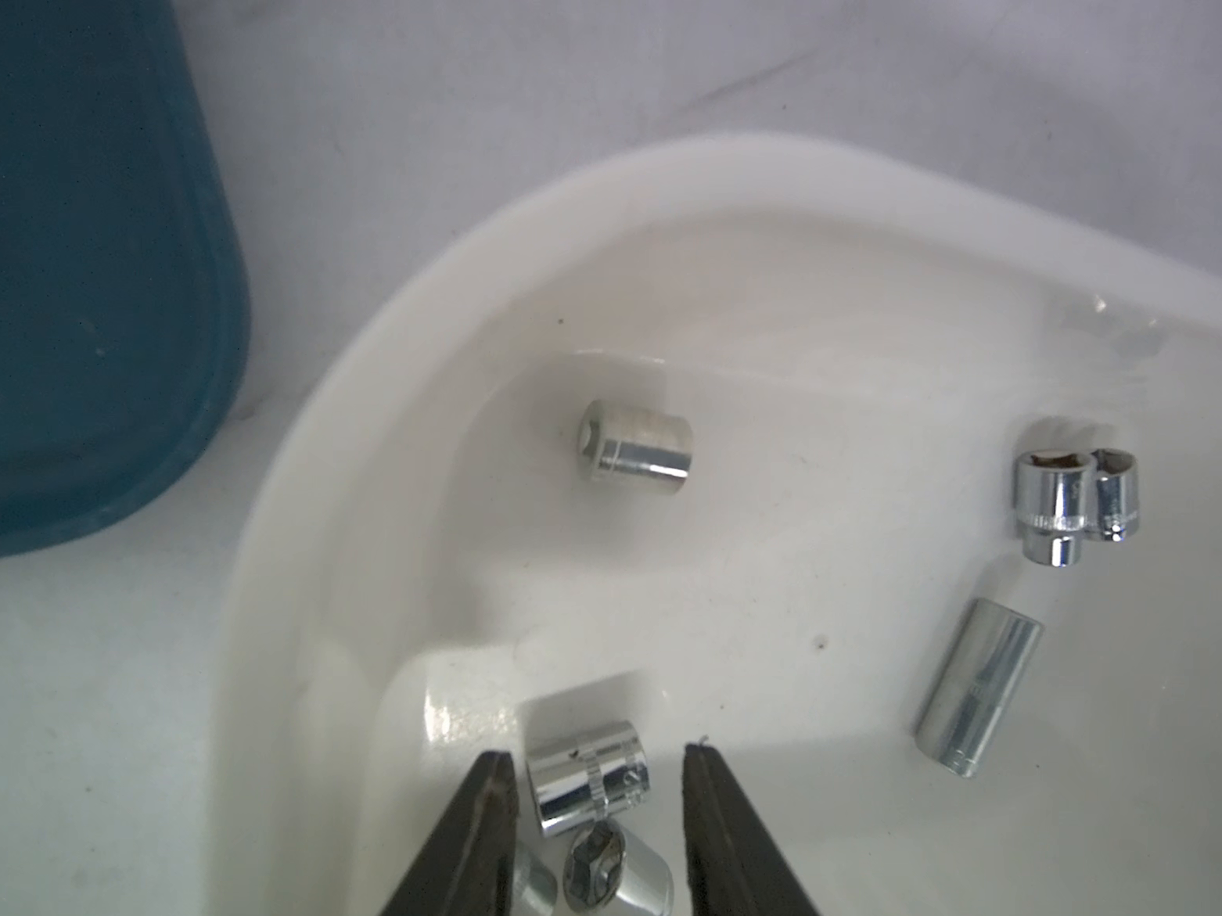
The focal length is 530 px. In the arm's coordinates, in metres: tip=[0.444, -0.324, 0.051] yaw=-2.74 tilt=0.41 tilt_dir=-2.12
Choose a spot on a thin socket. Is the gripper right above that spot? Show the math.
Thin socket: at (536, 890)
Going straight down, the gripper lands at: (539, 681)
Offset right in the picture ≈ -0.003 m
Offset up in the picture ≈ -0.052 m
Picture right, in the arm's axes = (cos(yaw), sin(yaw)) = (cos(-2.74), sin(-2.74)) = (-0.920, -0.391)
Picture up, in the arm's axes = (-sin(yaw), cos(yaw)) = (0.391, -0.920)
Move = offset right × picture right + offset up × picture up = -0.003 × (-0.920, -0.391) + (-0.052) × (0.391, -0.920) = (-0.018, 0.049) m
Goal = tip + move = (0.444, -0.324) + (-0.018, 0.049) = (0.426, -0.275) m
Length of the move = √((-0.018)² + 0.049²) = 0.052 m
Lined up (within 0.02 m)? 0.052 ≥ 0.02, so no
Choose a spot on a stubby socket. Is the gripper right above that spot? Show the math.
Stubby socket: at (616, 890)
Going straight down, the gripper lands at: (539, 681)
Offset right in the picture ≈ 0.014 m
Offset up in the picture ≈ -0.047 m
Picture right, in the arm's axes = (cos(yaw), sin(yaw)) = (cos(-2.74), sin(-2.74)) = (-0.920, -0.391)
Picture up, in the arm's axes = (-sin(yaw), cos(yaw)) = (0.391, -0.920)
Move = offset right × picture right + offset up × picture up = 0.014 × (-0.920, -0.391) + (-0.047) × (0.391, -0.920) = (-0.031, 0.038) m
Goal = tip + move = (0.444, -0.324) + (-0.031, 0.038) = (0.413, -0.286) m
Length of the move = √((-0.031)² + 0.038²) = 0.049 m
Lined up (within 0.02 m)? 0.049 ≥ 0.02, so no
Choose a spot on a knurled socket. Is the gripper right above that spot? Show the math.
Knurled socket: at (588, 781)
Going straight down, the gripper lands at: (539, 681)
Offset right in the picture ≈ 0.009 m
Offset up in the picture ≈ -0.021 m
Picture right, in the arm's axes = (cos(yaw), sin(yaw)) = (cos(-2.74), sin(-2.74)) = (-0.920, -0.391)
Picture up, in the arm's axes = (-sin(yaw), cos(yaw)) = (0.391, -0.920)
Move = offset right × picture right + offset up × picture up = 0.009 × (-0.920, -0.391) + (-0.021) × (0.391, -0.920) = (-0.016, 0.016) m
Goal = tip + move = (0.444, -0.324) + (-0.016, 0.016) = (0.428, -0.308) m
Length of the move = √((-0.016)² + 0.016²) = 0.023 m
Lined up (within 0.02 m)? 0.023 ≥ 0.02, so no
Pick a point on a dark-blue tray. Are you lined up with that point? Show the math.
Dark-blue tray: at (51, 325)
Going straight down, the gripper lands at: (539, 681)
Offset right in the picture ≈ -0.074 m
Offset up in the picture ≈ 0.073 m
Picture right, in the arm's axes = (cos(yaw), sin(yaw)) = (cos(-2.74), sin(-2.74)) = (-0.920, -0.391)
Picture up, in the arm's axes = (-sin(yaw), cos(yaw)) = (0.391, -0.920)
Move = offset right × picture right + offset up × picture up = -0.074 × (-0.920, -0.391) + 0.073 × (0.391, -0.920) = (0.097, -0.038) m
Goal = tip + move = (0.444, -0.324) + (0.097, -0.038) = (0.541, -0.362) m
Length of the move = √(0.097² + (-0.038)²) = 0.104 m
Lined up (within 0.02 m)? 0.104 ≥ 0.02, so no
